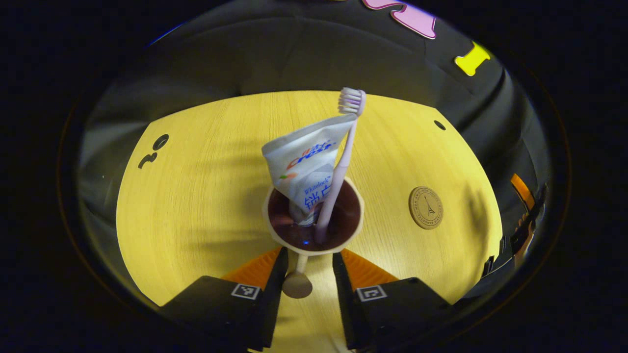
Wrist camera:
Please tell me the depth of the spot at pixel (255, 230) as seen from the camera.
19.2 centimeters
Please tell me the depth of the spot at pixel (438, 162) as seen from the camera.
30.8 centimeters
Please tell me the depth of the spot at pixel (416, 209) as seen from the camera.
23.6 centimeters
